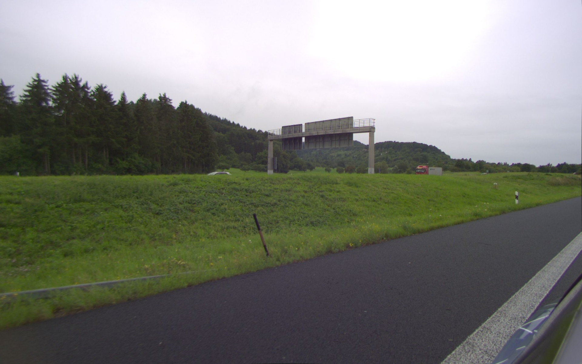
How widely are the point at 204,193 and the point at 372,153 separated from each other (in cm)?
3123

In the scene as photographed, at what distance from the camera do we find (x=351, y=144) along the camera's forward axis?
42192 mm

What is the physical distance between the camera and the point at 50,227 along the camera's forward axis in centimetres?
688

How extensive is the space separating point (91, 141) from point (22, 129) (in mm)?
11719

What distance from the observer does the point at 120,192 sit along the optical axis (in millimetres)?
9433

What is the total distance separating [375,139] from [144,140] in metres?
49.3

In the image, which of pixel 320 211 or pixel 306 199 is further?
pixel 306 199

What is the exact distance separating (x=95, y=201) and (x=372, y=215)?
10354 mm

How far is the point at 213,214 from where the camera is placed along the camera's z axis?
9.55 meters

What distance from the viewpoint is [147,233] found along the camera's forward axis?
7.64 m

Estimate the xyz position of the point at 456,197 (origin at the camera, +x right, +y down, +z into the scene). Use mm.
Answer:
(12127, 1264, 21536)

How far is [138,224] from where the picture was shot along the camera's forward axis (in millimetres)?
7942

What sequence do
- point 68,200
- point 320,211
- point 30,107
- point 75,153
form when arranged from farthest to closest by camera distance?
point 75,153, point 30,107, point 320,211, point 68,200

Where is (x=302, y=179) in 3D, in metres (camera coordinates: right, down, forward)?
(0.92, 0.04, 17.44)

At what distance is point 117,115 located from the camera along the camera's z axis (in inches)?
2321

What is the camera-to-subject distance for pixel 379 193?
57.6ft

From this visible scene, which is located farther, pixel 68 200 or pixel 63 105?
pixel 63 105

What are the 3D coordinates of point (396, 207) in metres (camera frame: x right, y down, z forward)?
(5.54, 1.41, 15.27)

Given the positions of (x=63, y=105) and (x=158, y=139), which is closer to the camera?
(x=63, y=105)

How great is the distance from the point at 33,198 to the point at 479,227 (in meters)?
12.8

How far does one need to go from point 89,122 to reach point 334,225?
182 feet

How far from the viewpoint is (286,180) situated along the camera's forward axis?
1613 centimetres

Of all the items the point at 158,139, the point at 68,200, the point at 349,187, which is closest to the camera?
the point at 68,200
